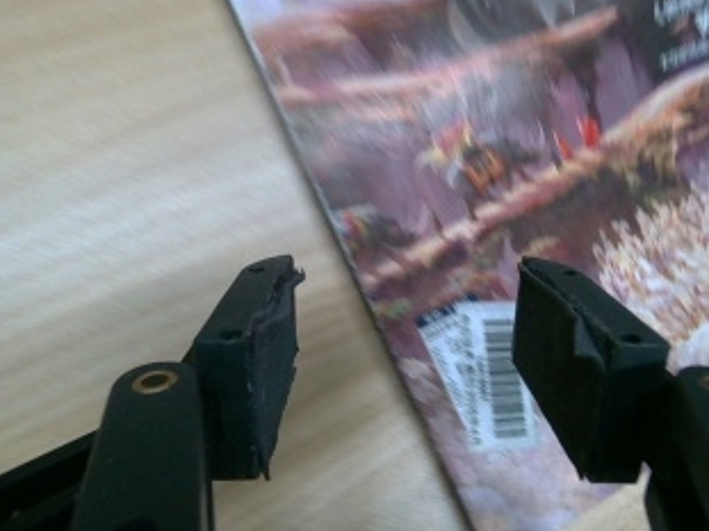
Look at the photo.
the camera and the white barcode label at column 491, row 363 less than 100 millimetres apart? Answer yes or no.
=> no
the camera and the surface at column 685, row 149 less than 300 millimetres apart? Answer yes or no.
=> yes
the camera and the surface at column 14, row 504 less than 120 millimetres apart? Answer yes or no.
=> yes
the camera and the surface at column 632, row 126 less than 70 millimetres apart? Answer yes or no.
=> no
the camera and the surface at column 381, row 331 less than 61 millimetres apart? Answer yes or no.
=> no
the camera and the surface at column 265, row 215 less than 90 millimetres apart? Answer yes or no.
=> no
